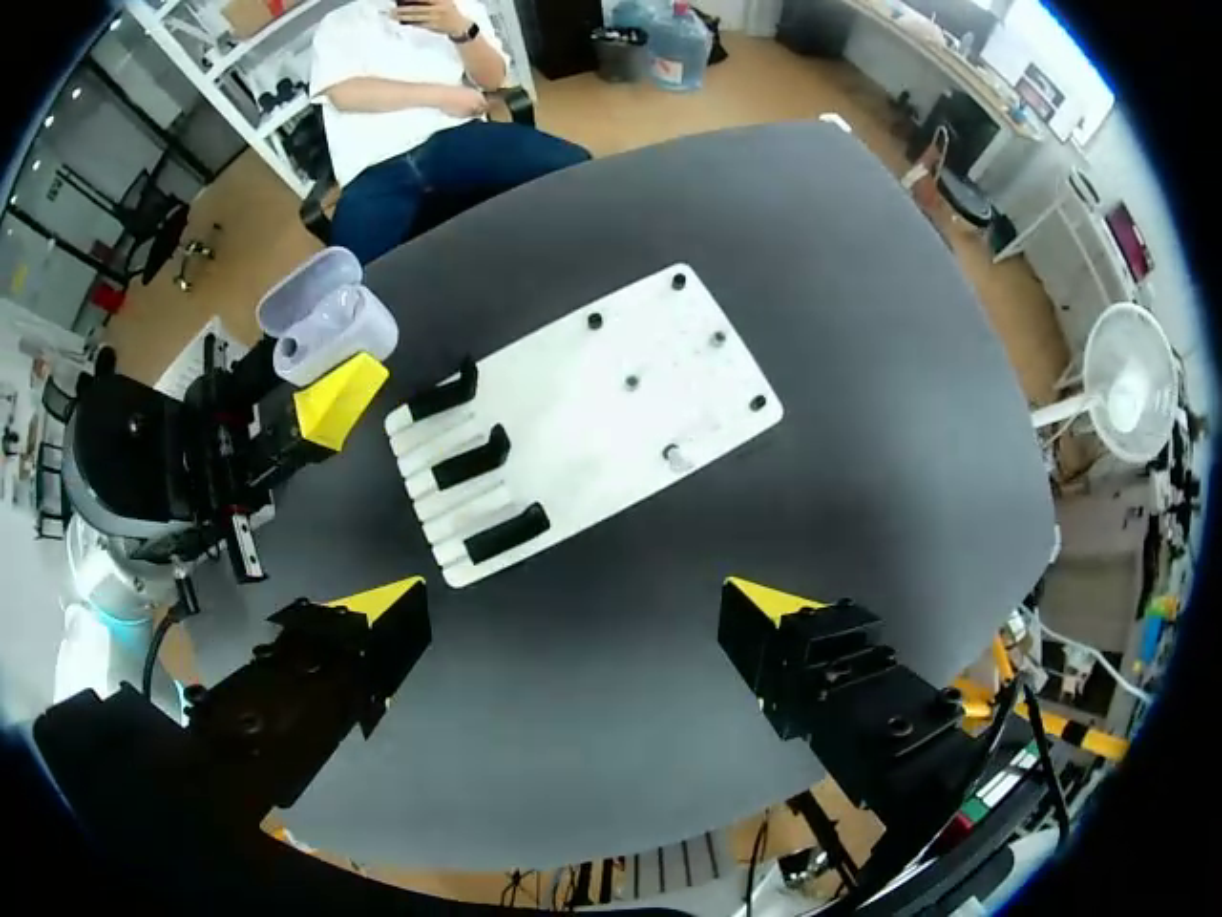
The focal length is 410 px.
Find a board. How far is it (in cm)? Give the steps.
Location: (611, 383)
Endpoints: (531, 332), (621, 509)
Apparent size = sqrt((621 - 531)^2 + (509 - 332)^2) = 199 px
Real size ≈ 16.0 cm
Distance from the camera = focal length * real size / apparent size = 410 * 16.0 / 199 = 33.0 cm
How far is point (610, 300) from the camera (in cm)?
32.3
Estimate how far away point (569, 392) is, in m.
0.31
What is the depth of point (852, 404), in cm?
29.7
